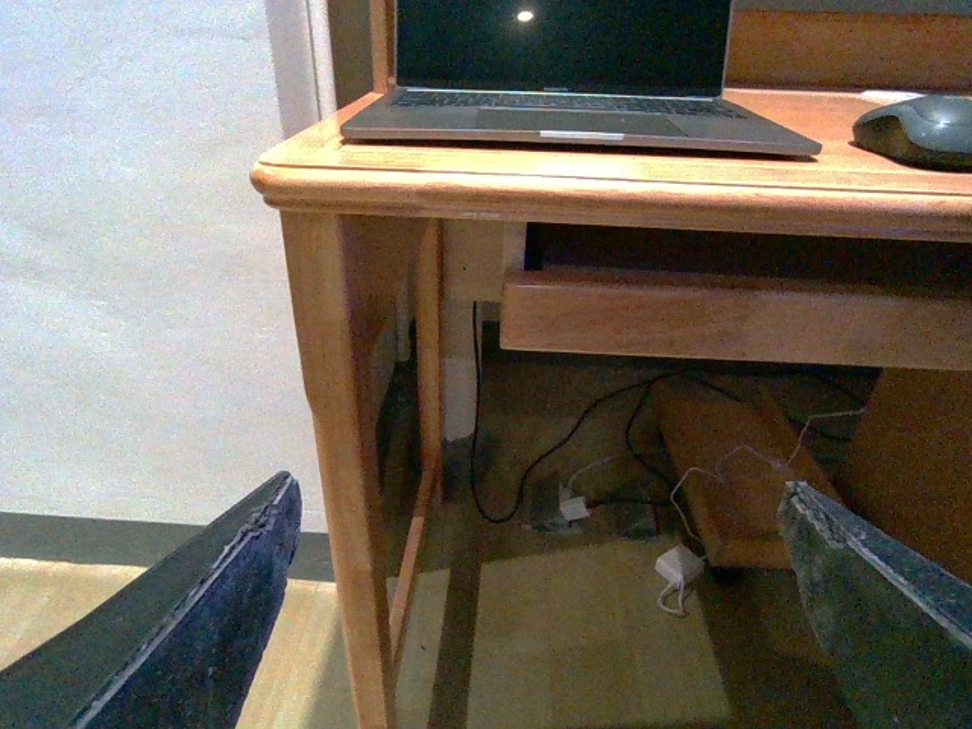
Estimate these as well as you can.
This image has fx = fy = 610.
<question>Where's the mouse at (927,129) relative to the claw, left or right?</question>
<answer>Right, as far as I can tell.</answer>
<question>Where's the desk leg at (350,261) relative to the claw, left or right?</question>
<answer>Left, as far as I can tell.</answer>
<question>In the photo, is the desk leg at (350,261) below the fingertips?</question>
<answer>No.</answer>
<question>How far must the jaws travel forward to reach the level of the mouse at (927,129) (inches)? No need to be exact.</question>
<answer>12 inches forward.</answer>
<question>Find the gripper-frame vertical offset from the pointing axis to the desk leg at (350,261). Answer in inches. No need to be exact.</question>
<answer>It's 2 inches down in the gripper's frame.</answer>
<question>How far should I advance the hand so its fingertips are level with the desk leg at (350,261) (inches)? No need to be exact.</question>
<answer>11 inches ahead.</answer>
